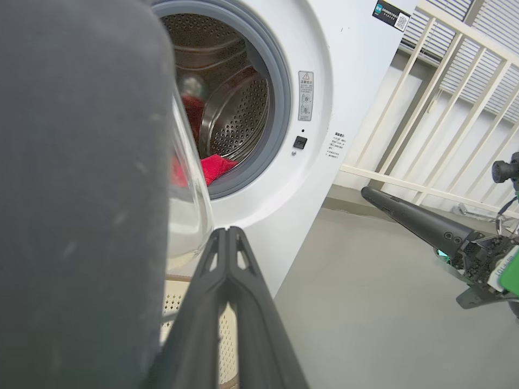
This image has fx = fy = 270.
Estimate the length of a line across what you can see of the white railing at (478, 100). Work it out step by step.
Actual size: about 70.9 cm
Edge pixels: (434, 195), (504, 46)
Size in the image = sqrt((504 - 434)^2 + (195 - 46)^2) = 165 px
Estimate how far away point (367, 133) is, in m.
1.220
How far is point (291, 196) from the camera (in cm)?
50.4
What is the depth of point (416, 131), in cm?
124.3
